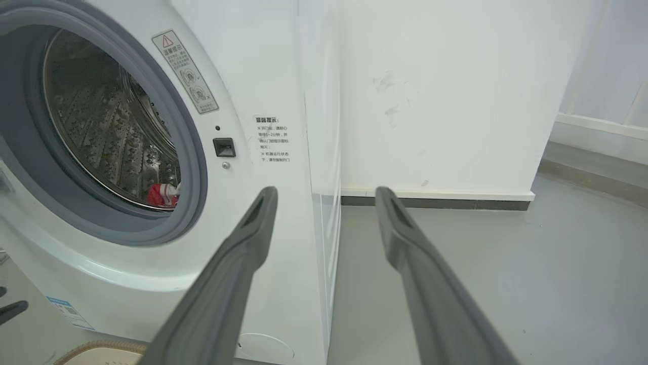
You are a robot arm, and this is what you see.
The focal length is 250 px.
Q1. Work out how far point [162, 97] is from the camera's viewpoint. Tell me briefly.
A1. The depth of point [162, 97] is 26.1 cm.

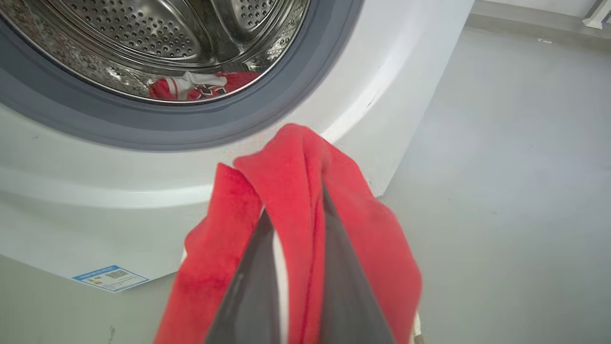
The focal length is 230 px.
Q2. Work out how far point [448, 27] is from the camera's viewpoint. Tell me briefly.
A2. The depth of point [448, 27] is 25.8 cm.

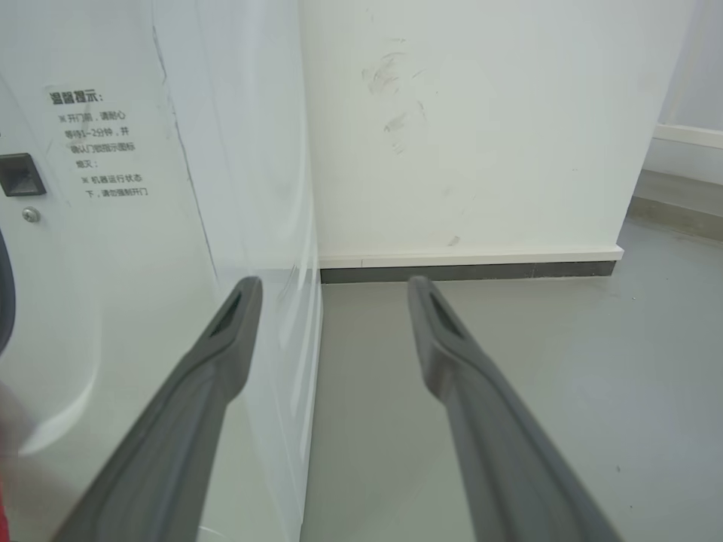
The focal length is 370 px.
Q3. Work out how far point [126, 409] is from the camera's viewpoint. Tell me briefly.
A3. The depth of point [126, 409] is 25.1 cm.

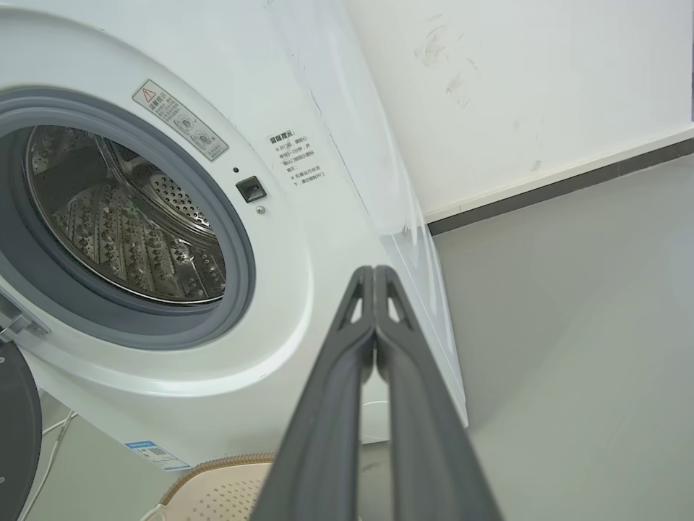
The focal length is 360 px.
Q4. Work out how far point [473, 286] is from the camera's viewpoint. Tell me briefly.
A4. The depth of point [473, 286] is 80.9 cm.

